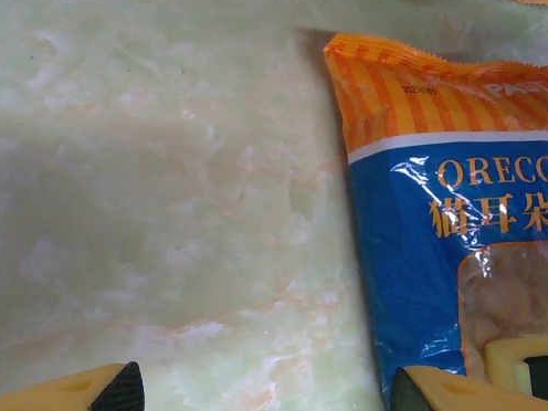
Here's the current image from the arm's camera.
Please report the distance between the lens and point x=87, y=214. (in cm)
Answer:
15.5cm
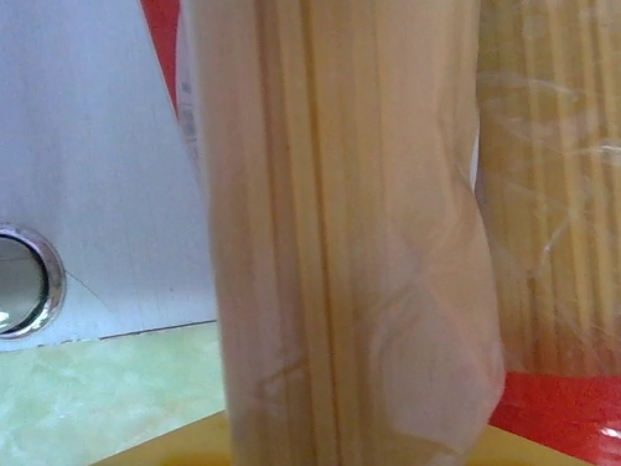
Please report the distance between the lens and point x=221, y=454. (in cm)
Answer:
7.2cm
